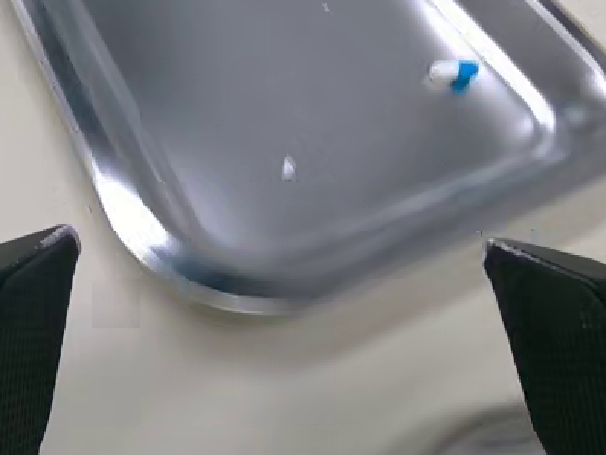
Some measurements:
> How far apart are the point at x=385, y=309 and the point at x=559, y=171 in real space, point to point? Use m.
Roughly 0.081 m.
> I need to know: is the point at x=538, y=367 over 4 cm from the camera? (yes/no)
yes
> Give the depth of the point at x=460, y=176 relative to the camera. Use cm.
Roughly 22.6 cm.
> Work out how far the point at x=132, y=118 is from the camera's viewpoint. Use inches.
Estimated at 8.0 in.
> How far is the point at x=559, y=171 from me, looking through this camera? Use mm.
Estimated at 212 mm.
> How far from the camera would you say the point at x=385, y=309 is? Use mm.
Depth: 186 mm.
